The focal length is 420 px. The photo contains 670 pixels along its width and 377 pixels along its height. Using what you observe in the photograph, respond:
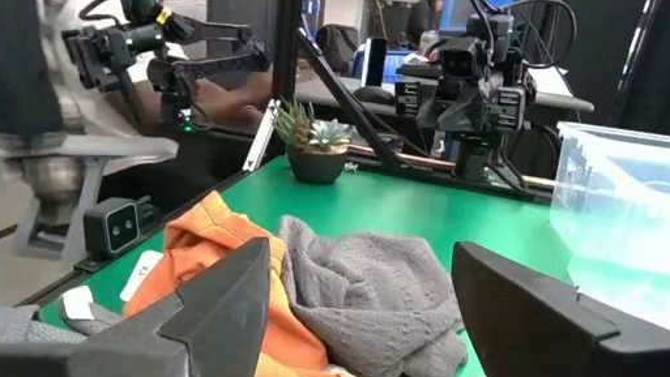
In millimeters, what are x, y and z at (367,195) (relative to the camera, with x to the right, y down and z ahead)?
(52, 10, 686)

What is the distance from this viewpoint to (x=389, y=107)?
1.092 m

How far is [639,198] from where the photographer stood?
0.367 m

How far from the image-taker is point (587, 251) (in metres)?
0.467

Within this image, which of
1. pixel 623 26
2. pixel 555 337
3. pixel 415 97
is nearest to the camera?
pixel 555 337

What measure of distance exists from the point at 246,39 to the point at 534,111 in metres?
0.734

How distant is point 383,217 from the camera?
61.6 centimetres

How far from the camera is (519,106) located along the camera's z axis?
55.8 centimetres

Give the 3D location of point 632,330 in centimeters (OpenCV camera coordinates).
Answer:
(4.3, 2.1, 6.2)

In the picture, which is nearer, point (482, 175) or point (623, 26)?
point (482, 175)

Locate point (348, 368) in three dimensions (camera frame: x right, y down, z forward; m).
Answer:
(0.009, 0.128, 0.302)

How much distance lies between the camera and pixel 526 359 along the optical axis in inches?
2.97

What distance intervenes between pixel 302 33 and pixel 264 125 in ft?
0.605

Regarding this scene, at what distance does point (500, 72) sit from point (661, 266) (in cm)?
37.0

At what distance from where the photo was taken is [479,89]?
0.564m

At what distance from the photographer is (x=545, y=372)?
0.070 m

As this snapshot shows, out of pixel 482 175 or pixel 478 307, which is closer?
pixel 478 307

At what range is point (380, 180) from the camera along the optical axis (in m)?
0.762

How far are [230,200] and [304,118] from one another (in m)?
0.170

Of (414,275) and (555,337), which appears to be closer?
(555,337)

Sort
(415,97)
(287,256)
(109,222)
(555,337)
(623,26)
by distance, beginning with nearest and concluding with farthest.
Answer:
1. (555,337)
2. (287,256)
3. (109,222)
4. (415,97)
5. (623,26)

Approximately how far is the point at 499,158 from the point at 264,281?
2.462 feet

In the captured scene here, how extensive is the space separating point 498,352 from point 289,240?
0.877 ft
